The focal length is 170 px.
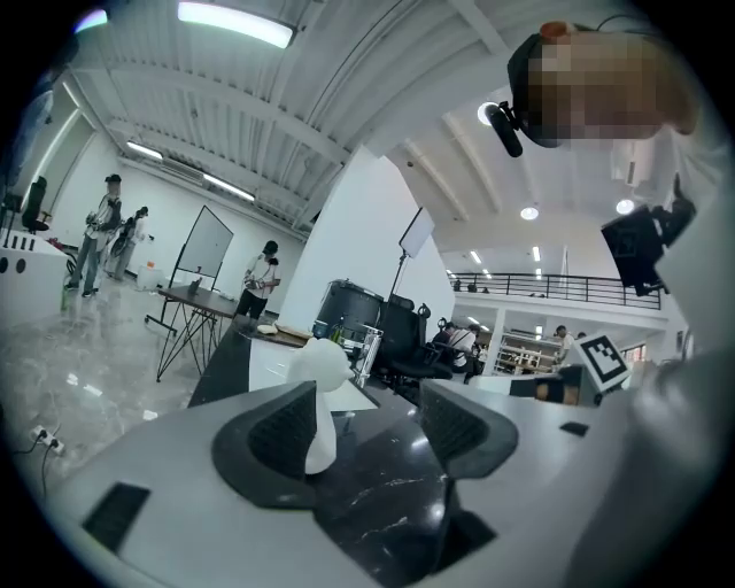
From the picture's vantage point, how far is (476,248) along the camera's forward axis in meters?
6.155

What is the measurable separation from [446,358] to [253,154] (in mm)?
4690

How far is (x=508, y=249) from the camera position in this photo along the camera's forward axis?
5.570 m

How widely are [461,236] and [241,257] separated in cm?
783.8

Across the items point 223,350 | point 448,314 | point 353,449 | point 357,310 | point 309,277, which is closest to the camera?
point 353,449

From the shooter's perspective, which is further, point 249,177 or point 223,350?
point 249,177

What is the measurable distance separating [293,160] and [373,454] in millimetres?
3300

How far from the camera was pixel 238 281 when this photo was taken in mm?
3640

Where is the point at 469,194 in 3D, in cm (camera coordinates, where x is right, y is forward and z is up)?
(367.0, 535.6, 381.6)

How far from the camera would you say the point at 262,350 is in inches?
19.70

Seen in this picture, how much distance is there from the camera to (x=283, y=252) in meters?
4.269

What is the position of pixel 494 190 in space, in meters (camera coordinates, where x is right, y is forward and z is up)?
(4.325, 4.689, 3.743)

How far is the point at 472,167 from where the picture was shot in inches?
167.76

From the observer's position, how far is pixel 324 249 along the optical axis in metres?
1.410

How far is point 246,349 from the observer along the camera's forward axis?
439mm

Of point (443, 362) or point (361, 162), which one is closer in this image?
point (361, 162)

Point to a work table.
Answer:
[196, 300]

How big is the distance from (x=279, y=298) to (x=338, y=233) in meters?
3.641
